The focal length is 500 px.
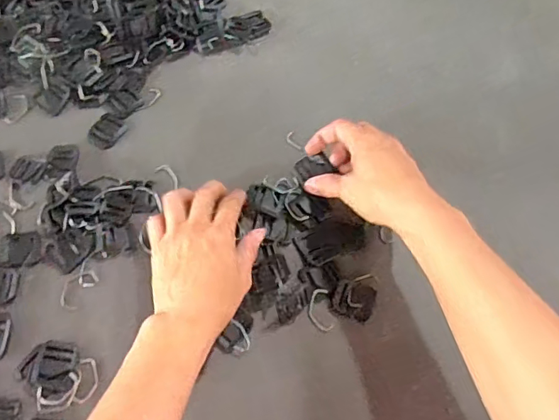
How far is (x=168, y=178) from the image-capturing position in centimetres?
45.8

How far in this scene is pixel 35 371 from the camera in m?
0.365

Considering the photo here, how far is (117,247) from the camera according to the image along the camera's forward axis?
422 mm

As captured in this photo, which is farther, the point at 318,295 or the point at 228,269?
the point at 318,295

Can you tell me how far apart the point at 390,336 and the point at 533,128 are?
265 mm

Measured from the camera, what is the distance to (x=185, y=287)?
0.356 metres

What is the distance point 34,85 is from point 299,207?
0.976 feet

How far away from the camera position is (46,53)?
0.472 m

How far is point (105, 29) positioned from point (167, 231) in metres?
0.254

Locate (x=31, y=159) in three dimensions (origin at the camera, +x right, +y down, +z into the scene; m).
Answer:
(-0.235, -0.048, 0.440)

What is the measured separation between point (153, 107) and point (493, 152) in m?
0.345

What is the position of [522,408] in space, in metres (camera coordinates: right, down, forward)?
(0.137, 0.114, 0.314)

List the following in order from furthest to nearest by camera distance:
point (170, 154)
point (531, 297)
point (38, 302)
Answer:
point (170, 154)
point (38, 302)
point (531, 297)

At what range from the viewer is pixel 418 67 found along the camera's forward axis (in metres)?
0.567

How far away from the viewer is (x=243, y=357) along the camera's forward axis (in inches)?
15.74

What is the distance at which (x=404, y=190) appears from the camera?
38.7cm

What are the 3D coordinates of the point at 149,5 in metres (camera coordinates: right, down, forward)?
(-0.141, -0.222, 0.517)

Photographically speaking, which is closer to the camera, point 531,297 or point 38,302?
point 531,297

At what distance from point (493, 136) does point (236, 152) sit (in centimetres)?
26.1

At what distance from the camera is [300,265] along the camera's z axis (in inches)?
17.21

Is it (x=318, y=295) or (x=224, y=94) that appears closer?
(x=318, y=295)

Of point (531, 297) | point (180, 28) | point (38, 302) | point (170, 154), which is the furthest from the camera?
point (180, 28)

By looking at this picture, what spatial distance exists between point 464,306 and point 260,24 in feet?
1.200
